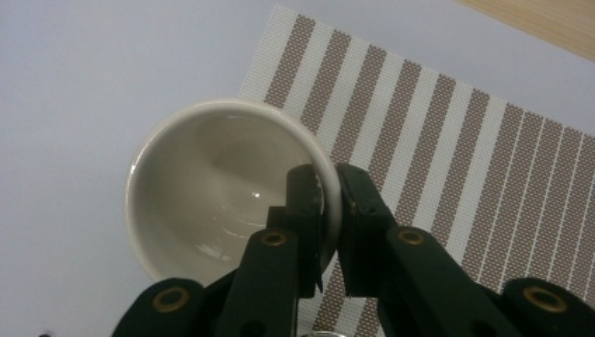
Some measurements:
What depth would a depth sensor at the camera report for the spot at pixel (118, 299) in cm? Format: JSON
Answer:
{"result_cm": 15.3}
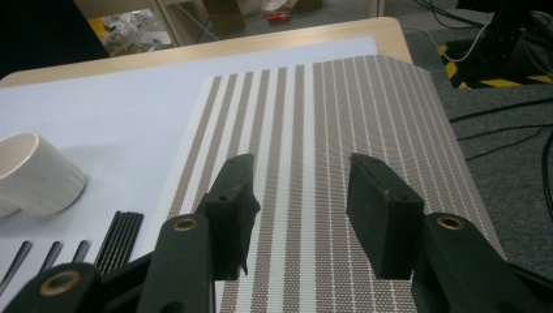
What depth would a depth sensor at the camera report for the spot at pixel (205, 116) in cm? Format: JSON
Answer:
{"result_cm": 34.1}
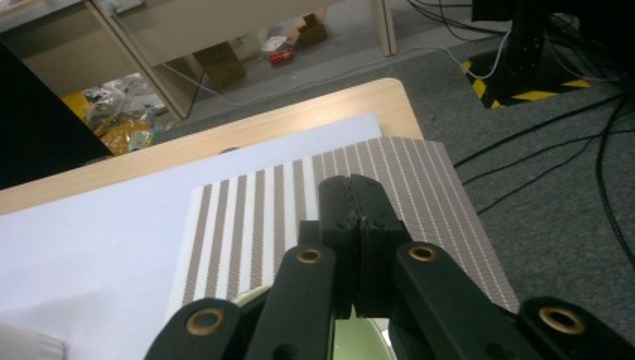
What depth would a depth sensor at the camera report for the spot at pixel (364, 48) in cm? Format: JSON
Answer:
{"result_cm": 177.9}
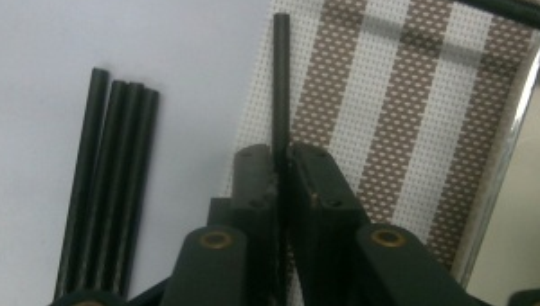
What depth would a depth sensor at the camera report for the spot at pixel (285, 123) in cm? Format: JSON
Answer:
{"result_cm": 10.8}
